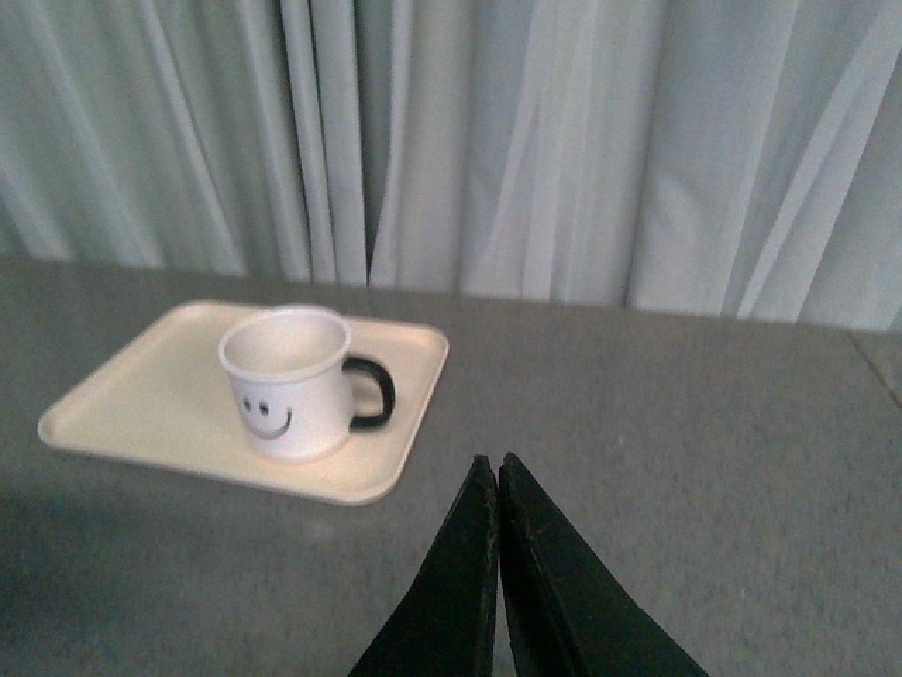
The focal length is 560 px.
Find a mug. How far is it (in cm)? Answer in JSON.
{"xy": [286, 360], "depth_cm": 46.0}
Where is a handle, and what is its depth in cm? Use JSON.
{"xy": [374, 370], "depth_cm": 40.2}
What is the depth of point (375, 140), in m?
0.581
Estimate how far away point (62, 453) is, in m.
0.437
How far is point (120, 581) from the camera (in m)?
0.344
